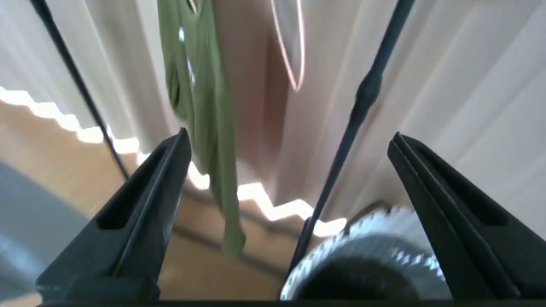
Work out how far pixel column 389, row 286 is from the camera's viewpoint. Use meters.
Roughly 0.825 meters.
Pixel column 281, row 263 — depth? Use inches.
Roughly 39.6 inches.
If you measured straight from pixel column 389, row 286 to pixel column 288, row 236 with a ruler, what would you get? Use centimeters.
Roughly 38.4 centimeters.
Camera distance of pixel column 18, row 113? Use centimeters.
Roughly 134.5 centimeters.
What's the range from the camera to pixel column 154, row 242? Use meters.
Roughly 0.092 meters.
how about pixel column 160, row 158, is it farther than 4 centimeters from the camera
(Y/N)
Y.
